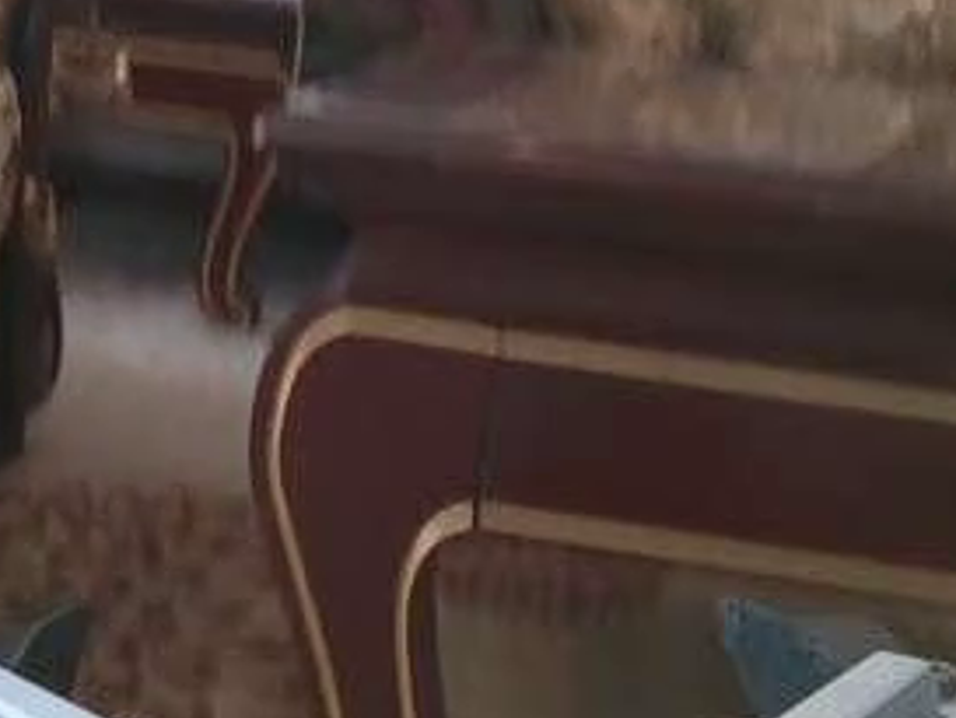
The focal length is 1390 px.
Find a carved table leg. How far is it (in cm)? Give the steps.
Pixel: (376, 397)
Endpoints: (265, 513), (456, 535)
Apparent span = sqrt((456 - 265)^2 + (535 - 513)^2) = 192 px
Physical span ≈ 10.2 cm
Distance = focal length * physical span / apparent span = 1390 * 10.2 / 192 = 73.8 cm
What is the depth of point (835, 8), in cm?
204.2
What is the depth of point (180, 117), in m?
1.979
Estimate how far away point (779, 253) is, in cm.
63.8
